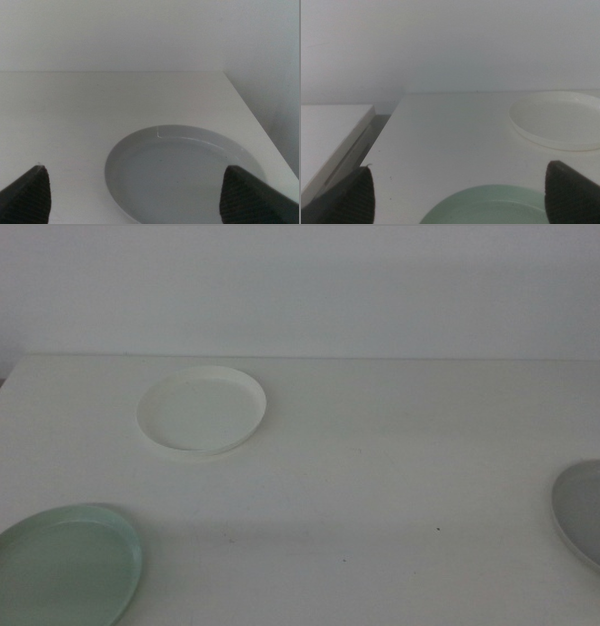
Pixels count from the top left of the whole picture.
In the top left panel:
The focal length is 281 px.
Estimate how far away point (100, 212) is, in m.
0.300
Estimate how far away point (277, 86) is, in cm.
64.0
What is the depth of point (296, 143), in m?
0.573
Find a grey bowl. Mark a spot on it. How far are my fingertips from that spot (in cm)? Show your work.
Where the fingertips would meet: at (134, 189), depth ≈ 11.9 cm
Grey bowl: at (186, 171), depth ≈ 35.3 cm
Forward = object depth - fingertip depth = 35.3 - 11.9 = 23.4 cm
Right of the fingertips ≈ 8.0 cm
Down from the fingertips ≈ 4.0 cm
Straight-line distance = √(forward² + right² + down²) = √(23.4² + 8.0² + 4.0²) = 25.1 cm
